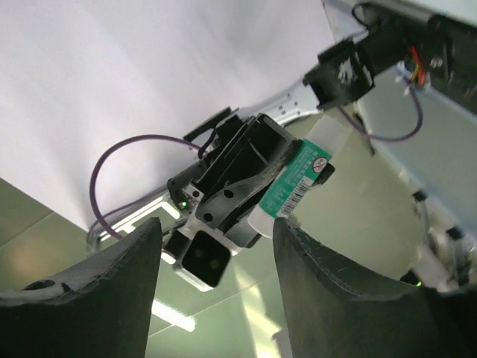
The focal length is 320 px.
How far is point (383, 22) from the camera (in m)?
0.50
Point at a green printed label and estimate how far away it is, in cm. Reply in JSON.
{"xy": [291, 186], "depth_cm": 18.7}
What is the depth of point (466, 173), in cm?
52.2
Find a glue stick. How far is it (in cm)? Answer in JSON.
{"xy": [323, 141], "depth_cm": 17.8}
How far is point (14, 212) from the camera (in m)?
1.90
